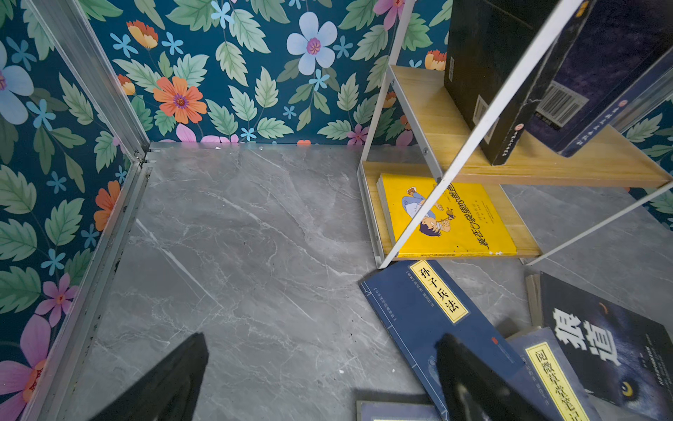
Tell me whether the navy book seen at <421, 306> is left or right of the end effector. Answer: right
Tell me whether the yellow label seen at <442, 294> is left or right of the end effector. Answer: right
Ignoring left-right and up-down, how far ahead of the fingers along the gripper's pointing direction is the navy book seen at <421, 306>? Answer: 18.9 cm
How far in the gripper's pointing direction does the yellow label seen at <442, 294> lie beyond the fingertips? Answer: 20.4 cm
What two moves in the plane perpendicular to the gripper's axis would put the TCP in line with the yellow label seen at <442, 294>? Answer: 18.0 cm right; 17.9 cm down
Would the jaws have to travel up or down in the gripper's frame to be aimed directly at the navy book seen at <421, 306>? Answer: down
